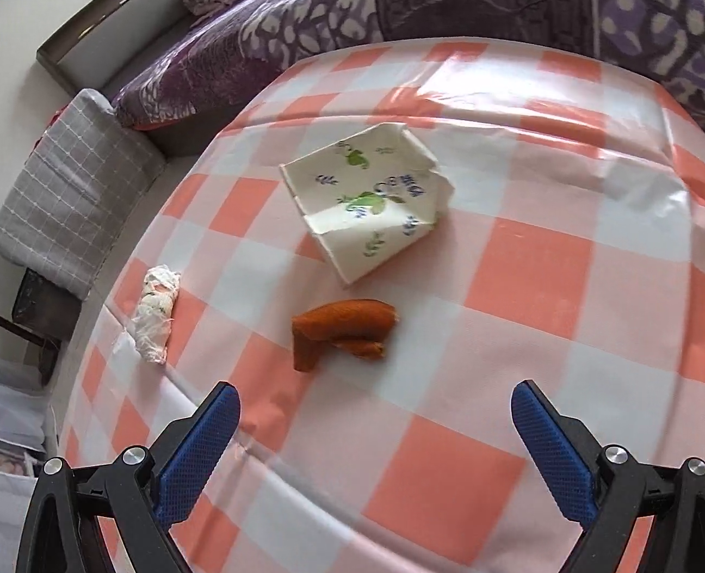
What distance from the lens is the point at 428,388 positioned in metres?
0.145

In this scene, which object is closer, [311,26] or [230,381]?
[230,381]

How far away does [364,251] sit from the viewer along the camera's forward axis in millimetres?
162

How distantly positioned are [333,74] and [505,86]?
19.5 cm

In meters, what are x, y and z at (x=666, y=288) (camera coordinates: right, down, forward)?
(0.149, 0.000, 0.107)

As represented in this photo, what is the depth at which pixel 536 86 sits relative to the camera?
0.193 metres

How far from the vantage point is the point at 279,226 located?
233 millimetres

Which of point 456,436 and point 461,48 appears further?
point 461,48

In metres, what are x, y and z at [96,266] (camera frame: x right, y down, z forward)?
(-0.993, -0.080, 1.013)

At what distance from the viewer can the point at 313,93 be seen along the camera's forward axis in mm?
301

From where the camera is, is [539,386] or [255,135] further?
[255,135]

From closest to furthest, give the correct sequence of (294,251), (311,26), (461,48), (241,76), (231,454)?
(231,454) → (294,251) → (461,48) → (311,26) → (241,76)

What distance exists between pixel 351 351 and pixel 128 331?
240 mm

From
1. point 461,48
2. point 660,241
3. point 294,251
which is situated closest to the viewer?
point 660,241

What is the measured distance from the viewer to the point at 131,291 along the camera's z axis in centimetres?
29.4

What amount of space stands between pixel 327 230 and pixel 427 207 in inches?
2.08

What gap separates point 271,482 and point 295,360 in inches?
2.73

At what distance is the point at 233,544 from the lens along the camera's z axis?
0.144m

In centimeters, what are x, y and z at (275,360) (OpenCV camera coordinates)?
(-4.4, 4.2, 18.6)

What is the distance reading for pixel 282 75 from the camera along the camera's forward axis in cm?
39.8

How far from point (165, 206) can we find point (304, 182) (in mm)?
248

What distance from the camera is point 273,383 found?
18.0 centimetres

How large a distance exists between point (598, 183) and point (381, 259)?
0.431 ft
